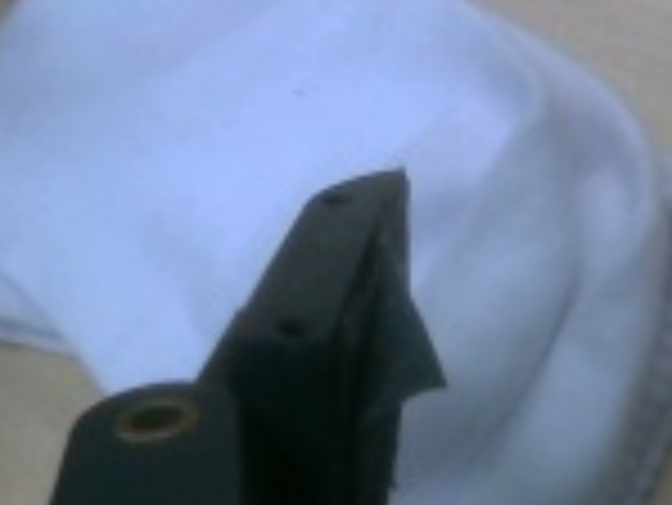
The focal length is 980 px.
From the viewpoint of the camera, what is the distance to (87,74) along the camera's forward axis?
17.3cm

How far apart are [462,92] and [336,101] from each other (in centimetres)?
3.3

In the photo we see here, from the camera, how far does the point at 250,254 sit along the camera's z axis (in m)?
0.148

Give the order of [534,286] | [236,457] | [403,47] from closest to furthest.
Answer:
1. [236,457]
2. [534,286]
3. [403,47]

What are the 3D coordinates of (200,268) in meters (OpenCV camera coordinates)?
(-0.020, 0.002, 0.158)

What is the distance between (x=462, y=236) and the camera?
0.338 feet

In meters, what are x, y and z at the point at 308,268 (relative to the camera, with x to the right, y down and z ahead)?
(-0.002, 0.001, 0.083)

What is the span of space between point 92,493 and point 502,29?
79 mm

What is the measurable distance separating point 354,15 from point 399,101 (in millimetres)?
19

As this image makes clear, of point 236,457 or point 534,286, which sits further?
point 534,286

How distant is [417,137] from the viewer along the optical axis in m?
0.125

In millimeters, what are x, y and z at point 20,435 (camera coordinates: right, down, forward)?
(-57, 33, 197)

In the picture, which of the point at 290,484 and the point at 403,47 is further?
the point at 403,47

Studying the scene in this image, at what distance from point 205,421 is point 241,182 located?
9.0cm

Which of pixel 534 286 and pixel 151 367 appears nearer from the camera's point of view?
pixel 534 286

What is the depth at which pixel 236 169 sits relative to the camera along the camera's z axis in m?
0.158

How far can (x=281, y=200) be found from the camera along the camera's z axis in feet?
0.488

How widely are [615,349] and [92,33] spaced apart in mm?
104

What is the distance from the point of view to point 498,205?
10.2cm

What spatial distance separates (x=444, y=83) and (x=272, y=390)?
0.063m

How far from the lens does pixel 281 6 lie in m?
0.155

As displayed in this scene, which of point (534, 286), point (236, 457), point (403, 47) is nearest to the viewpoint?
point (236, 457)

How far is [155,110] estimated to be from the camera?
0.548ft
